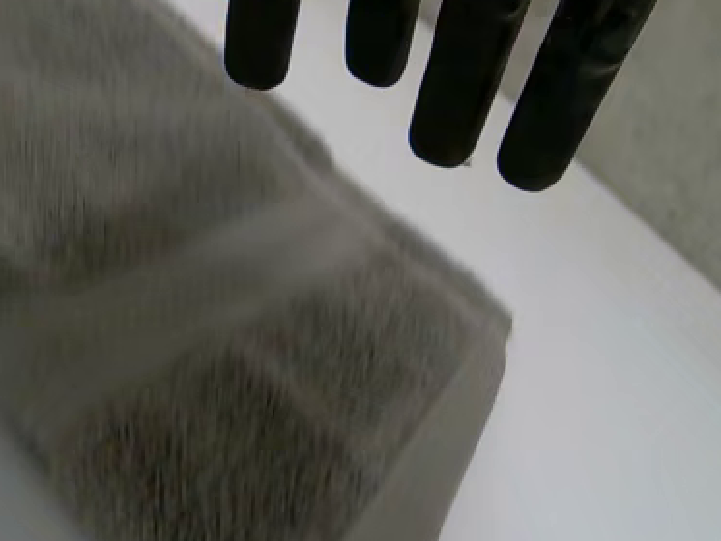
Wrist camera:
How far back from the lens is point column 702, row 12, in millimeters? Approximately 579 millimeters
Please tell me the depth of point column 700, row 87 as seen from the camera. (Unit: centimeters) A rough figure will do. Approximately 59 centimeters
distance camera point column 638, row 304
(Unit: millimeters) Approximately 508 millimeters
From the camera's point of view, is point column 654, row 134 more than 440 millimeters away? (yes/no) Yes
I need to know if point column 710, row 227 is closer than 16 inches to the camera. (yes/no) No
